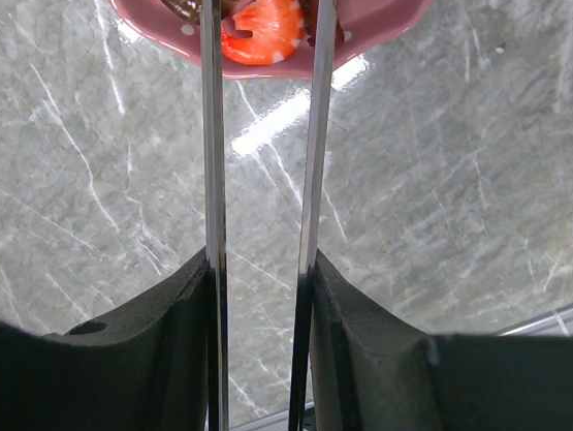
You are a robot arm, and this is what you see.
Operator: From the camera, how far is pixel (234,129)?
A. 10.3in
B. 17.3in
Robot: A
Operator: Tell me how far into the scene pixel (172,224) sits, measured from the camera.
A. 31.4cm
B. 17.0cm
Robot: A
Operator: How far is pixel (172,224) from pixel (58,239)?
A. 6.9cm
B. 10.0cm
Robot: B
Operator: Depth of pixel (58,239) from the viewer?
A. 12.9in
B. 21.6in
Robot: A
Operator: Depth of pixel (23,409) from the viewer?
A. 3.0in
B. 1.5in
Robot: B
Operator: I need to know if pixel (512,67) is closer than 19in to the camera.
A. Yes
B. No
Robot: A
